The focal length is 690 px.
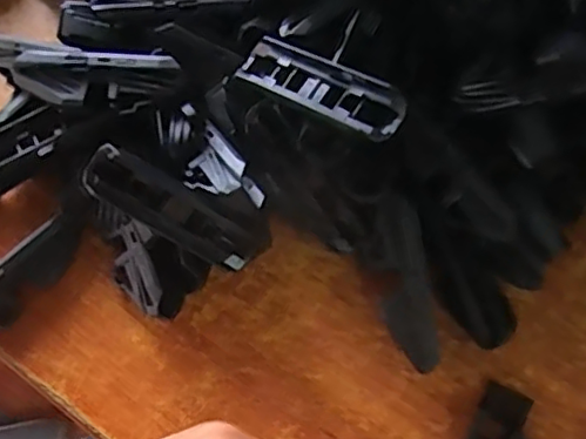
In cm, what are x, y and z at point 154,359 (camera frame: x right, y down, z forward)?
(-5.9, 6.0, 29.5)

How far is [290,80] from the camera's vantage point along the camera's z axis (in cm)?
27.0

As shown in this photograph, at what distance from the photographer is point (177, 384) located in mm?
291

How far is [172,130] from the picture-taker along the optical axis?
11.97 inches

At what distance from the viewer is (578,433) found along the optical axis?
27.9 centimetres

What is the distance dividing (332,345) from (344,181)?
7.3cm

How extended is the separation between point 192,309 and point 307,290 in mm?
51

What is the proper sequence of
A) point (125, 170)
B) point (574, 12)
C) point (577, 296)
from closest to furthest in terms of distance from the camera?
point (574, 12) → point (125, 170) → point (577, 296)

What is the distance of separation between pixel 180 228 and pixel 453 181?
113mm

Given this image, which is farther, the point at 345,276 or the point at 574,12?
the point at 345,276

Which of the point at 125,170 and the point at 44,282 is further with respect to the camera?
the point at 44,282

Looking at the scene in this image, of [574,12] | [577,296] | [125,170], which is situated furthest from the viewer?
[577,296]

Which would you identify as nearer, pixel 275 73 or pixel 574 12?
pixel 574 12

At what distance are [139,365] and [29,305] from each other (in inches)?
2.24

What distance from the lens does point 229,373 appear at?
29.3cm

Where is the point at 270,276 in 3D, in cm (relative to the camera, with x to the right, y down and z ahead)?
(-1.0, 2.5, 30.9)

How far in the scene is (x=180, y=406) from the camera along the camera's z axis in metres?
0.29

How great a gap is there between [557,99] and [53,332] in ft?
0.74

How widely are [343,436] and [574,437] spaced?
0.09 meters

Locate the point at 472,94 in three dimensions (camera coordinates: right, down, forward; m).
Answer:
(0.073, -0.051, 0.281)

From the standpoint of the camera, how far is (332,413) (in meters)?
0.29

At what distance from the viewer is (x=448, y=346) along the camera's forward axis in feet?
0.97

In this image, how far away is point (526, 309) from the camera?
0.30m
